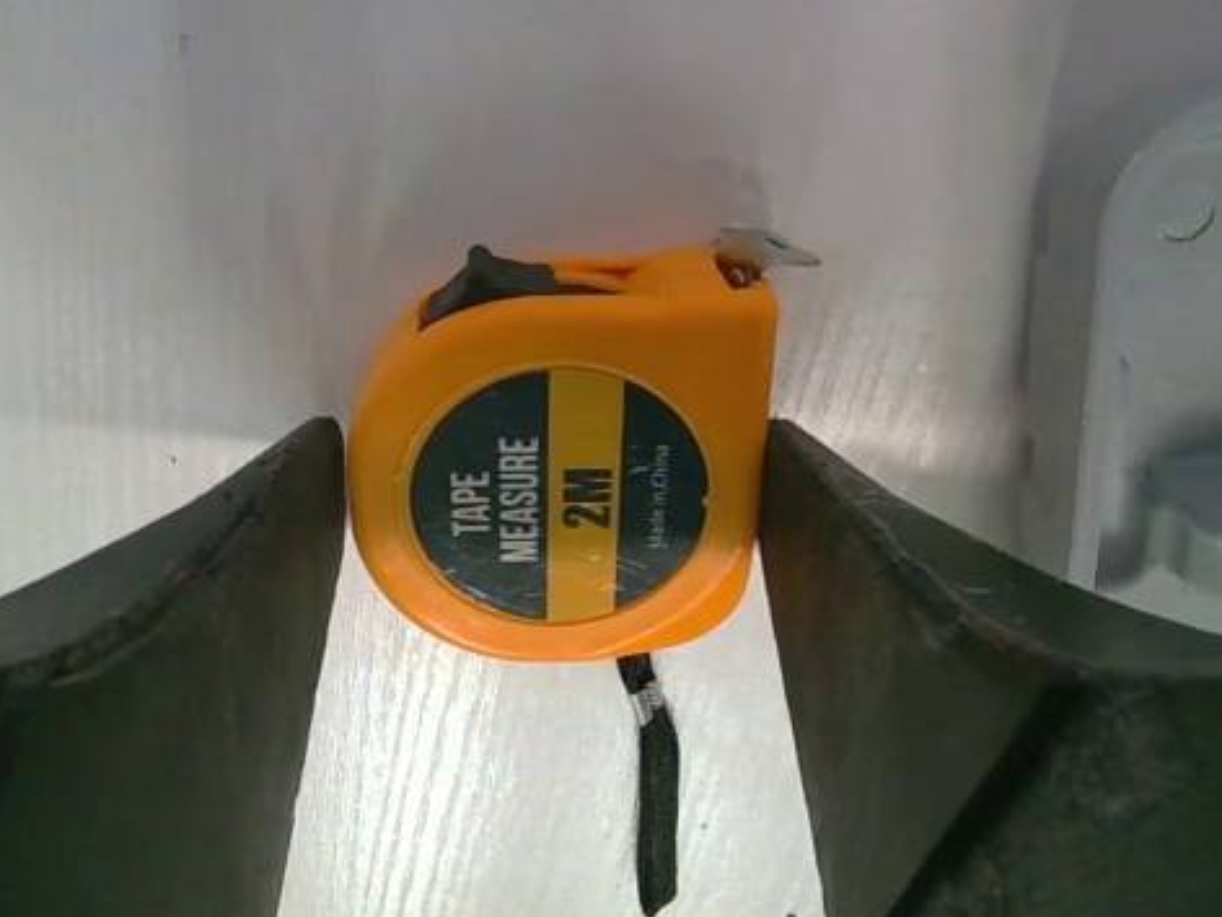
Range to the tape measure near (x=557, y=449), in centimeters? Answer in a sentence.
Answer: The camera is separated from the tape measure near (x=557, y=449) by 13.0 cm.
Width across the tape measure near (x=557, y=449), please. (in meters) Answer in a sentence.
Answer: The estimated width of the tape measure near (x=557, y=449) is 0.053 m.
